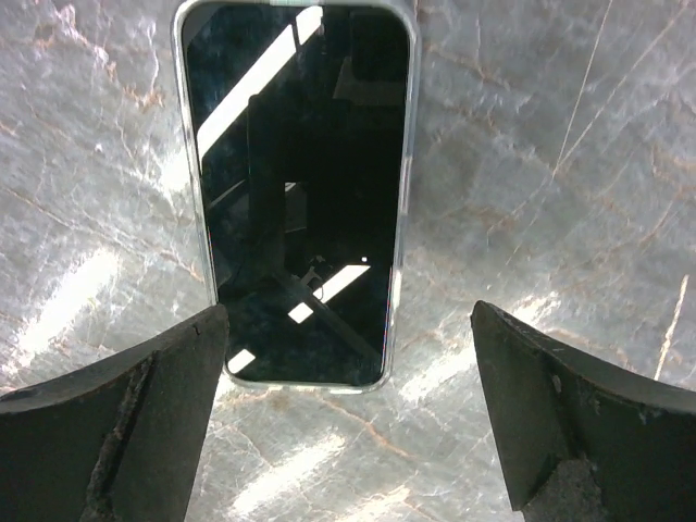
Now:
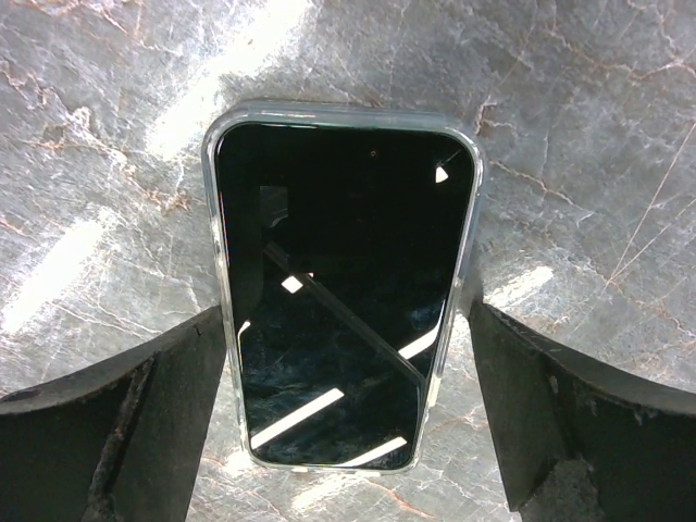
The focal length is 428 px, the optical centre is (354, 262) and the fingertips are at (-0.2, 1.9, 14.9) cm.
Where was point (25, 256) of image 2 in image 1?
[17, 159]
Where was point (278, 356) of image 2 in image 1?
[247, 251]
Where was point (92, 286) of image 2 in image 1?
[78, 190]
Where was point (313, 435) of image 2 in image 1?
[285, 345]
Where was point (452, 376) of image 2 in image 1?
[418, 283]
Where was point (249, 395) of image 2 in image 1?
[222, 296]
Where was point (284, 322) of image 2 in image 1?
[251, 214]
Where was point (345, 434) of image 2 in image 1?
[315, 343]
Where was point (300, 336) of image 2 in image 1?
[266, 226]
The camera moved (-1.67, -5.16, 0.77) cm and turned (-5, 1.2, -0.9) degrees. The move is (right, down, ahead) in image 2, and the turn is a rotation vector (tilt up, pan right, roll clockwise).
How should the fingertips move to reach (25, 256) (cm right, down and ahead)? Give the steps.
In image 1: (17, 159)
Lens distortion: small
With the camera's turn undone = (17, 159) rotated by (5, -1.2, 0.9) degrees = (-5, 111)
Parallax in y = 111 − 256 = -145 px
Pixels from centre = 111 − 262 = -151 px
Depth = (focal length × move down − pixels from centre × move ahead) ÷ parallax = (428 × (-5.16) − (-151) × 0.77) ÷ (-145) = (-2208.48 − (-116.27)) ÷ (-145) = -2092.21 ÷ (-145) = 14.4 cm
Right of the camera = (x − centre x) × depth ÷ focal length = (25 − 354) × 14.4 ÷ 428 = -11.1 cm
Down from the camera = (y − centre y) × depth ÷ focal length = (256 − 262) × 14.4 ÷ 428 = -0.2 cm
From the fingertips = (right, down, depth) − fingertips = (-11.1, -0.2, 14.4) − (-0.2, 1.9, 14.9) = (-10.9, -2.1, -0.5) cm
Between the fingers? no
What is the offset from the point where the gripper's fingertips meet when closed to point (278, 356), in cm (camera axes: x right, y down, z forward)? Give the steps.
In image 1: (247, 251)
Lens distortion: small
With the camera's turn undone = (247, 251) rotated by (5, -1.2, 0.9) degrees = (237, 212)
Parallax in y = 212 − 356 = -144 px
Pixels from centre = 212 − 262 = -50 px
Depth = (focal length × move down − pixels from centre × move ahead) ÷ parallax = (428 × (-5.16) − (-50) × 0.77) ÷ (-144) = (-2208.48 − (-38.5)) ÷ (-144) = -2169.98 ÷ (-144) = 15.1 cm
Right of the camera = (x − centre x) × depth ÷ focal length = (278 − 354) × 15.1 ÷ 428 = -2.7 cm
Down from the camera = (y − centre y) × depth ÷ focal length = (356 − 262) × 15.1 ÷ 428 = 3.3 cm
From the fingertips = (right, down, depth) − fingertips = (-2.7, 3.3, 15.1) − (-0.2, 1.9, 14.9) = (-2.5, 1.4, 0.2) cm
Between the fingers? maybe
